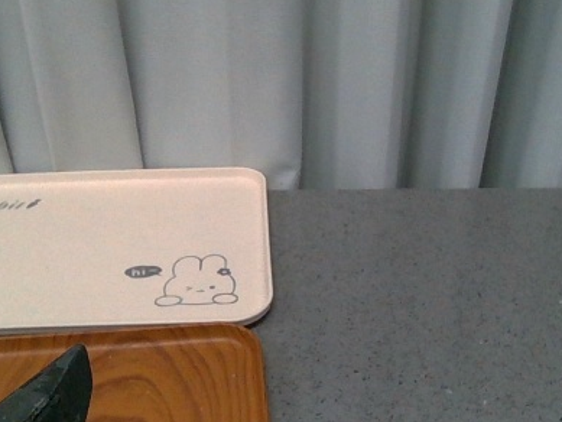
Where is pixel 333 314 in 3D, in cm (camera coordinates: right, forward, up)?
(4.1, 45.8, -8.3)

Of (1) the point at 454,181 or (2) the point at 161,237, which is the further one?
(1) the point at 454,181

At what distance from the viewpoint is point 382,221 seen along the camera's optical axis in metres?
0.584

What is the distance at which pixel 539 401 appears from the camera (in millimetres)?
383

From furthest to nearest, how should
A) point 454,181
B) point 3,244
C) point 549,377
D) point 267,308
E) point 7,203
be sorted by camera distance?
point 454,181 → point 7,203 → point 3,244 → point 267,308 → point 549,377

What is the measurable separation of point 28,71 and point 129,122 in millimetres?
113

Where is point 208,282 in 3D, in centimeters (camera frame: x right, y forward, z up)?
(-6.2, 49.1, -6.1)

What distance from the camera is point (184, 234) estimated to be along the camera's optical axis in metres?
0.555

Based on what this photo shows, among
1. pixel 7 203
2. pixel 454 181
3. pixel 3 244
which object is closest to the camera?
pixel 3 244

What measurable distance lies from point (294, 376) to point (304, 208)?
9.37 inches

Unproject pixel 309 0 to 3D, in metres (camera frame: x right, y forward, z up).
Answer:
(0.029, 0.580, 0.209)

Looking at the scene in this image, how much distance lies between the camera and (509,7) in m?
0.573

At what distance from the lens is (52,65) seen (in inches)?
22.47

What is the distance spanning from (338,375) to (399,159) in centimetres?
32.6

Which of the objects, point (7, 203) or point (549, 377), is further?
point (7, 203)

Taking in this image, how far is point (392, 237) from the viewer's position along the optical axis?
1.828 ft

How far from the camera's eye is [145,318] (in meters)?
0.452

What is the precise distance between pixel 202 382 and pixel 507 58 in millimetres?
473

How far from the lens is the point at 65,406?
0.282ft

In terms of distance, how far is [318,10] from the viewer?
0.584 meters

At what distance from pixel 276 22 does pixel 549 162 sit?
0.344 meters

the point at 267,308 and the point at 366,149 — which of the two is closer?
the point at 267,308

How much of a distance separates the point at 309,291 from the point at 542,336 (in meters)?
0.184
